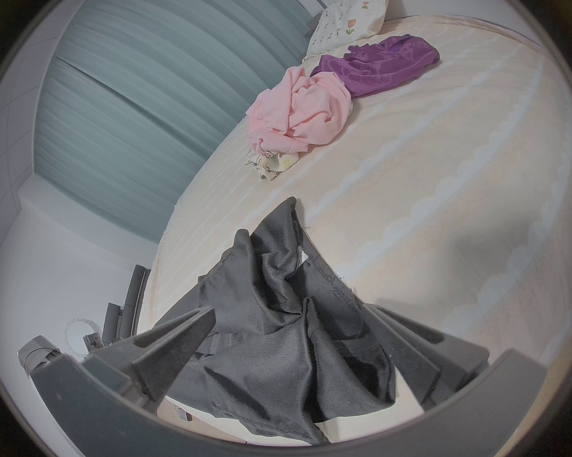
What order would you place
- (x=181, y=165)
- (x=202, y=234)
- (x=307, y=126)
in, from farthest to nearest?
(x=181, y=165)
(x=202, y=234)
(x=307, y=126)

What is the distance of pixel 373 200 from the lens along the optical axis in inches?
5.35

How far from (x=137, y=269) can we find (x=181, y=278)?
2281 millimetres

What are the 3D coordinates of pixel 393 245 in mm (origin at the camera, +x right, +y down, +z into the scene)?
(82, 13, 109)

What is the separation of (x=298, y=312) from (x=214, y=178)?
2.136 feet

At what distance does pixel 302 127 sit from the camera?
0.660ft

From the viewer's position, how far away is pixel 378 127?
0.164 m

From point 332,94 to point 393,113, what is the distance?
0.289 feet

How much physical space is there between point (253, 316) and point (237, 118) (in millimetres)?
1611

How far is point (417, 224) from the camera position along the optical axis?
0.333 feet

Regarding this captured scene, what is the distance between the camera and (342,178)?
6.75 inches

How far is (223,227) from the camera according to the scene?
0.321m

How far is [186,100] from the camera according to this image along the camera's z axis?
40.00 inches

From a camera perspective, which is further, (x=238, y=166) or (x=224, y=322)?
(x=238, y=166)

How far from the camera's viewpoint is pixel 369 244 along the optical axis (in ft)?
0.403

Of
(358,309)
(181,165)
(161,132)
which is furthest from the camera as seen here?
(181,165)

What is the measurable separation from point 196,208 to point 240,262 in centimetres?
50.7

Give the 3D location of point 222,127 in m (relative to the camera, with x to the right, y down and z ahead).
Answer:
(-0.586, -0.937, 1.287)

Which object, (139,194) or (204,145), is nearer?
(204,145)

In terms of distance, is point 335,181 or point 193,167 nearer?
point 335,181

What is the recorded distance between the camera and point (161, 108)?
0.986 m

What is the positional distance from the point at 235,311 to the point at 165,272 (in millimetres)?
601

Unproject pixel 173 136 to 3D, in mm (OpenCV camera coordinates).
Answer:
(-1067, -882, 1205)
